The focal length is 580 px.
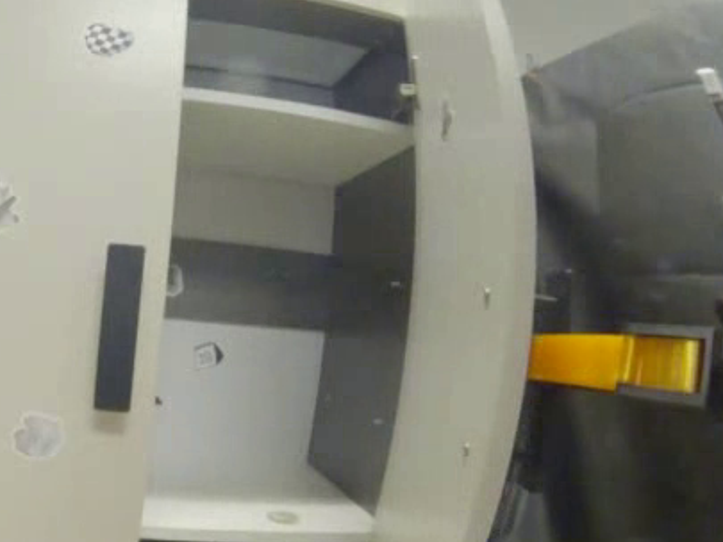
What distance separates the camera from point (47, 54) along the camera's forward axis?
0.441 metres

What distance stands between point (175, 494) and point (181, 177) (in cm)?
46.7

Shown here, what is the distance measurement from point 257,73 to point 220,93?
0.280 metres

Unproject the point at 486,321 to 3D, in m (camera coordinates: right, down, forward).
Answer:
(0.094, 0.038, 0.416)

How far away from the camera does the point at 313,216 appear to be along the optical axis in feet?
2.692

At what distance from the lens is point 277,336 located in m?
0.795

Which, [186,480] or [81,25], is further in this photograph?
[186,480]

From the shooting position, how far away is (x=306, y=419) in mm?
816

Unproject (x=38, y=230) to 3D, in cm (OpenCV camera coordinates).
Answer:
(-26.3, -4.5, 41.9)

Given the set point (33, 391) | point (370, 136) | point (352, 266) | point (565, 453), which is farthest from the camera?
point (565, 453)

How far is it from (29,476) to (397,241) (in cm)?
46.1

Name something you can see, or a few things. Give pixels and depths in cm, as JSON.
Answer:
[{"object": "double-door shoe cabinet", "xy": [41, 300], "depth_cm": 41.3}]

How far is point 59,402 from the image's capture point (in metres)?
0.409

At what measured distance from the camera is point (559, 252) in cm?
93.2

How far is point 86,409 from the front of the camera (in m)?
0.417

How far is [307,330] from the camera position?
815mm

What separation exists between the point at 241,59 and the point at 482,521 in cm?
67.2

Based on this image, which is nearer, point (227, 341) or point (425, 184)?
point (425, 184)
